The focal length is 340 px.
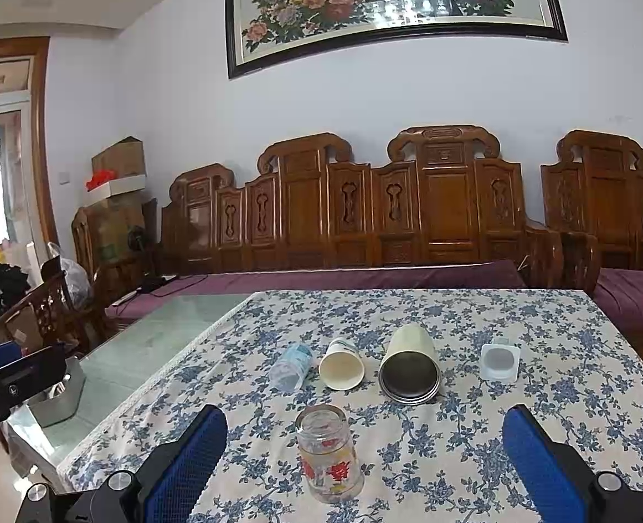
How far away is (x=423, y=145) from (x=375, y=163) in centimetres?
26.0

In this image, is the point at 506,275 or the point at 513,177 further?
the point at 513,177

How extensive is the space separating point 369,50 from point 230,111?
86.2cm

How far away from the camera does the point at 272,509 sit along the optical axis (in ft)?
1.023

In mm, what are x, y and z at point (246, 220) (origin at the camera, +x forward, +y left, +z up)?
(1884, 424, 238)

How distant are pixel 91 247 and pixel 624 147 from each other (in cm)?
297.6

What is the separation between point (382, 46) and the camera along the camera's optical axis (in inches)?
58.01

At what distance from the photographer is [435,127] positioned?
146.5 centimetres

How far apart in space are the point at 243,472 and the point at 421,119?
159.1cm

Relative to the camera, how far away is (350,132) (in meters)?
1.642

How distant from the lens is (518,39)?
120.8 centimetres

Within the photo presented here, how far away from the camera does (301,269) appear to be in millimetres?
1750

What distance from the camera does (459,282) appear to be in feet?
4.028

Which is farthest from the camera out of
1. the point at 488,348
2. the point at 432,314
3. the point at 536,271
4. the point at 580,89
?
the point at 580,89

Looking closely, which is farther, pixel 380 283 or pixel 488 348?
pixel 380 283

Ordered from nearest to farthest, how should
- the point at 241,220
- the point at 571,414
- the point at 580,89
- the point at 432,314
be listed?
1. the point at 571,414
2. the point at 432,314
3. the point at 580,89
4. the point at 241,220

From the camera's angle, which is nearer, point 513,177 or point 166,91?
point 513,177

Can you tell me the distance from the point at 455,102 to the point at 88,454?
1799 millimetres

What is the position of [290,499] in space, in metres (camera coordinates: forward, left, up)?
(0.324, 0.045, -0.271)

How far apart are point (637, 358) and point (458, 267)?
0.974 meters

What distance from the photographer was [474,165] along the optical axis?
1413 millimetres

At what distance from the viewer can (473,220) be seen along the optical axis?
1.428 meters

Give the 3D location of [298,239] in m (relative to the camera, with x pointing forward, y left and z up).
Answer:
(1.759, 0.120, 0.114)
